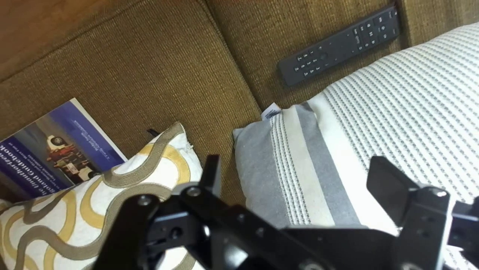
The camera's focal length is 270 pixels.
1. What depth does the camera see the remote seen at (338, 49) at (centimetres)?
40
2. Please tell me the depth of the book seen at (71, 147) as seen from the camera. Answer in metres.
0.50
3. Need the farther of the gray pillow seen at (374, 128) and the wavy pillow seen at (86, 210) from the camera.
wavy pillow
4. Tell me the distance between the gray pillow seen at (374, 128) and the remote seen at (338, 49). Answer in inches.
6
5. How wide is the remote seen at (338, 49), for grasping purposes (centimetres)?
4
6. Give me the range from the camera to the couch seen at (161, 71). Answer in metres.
0.44
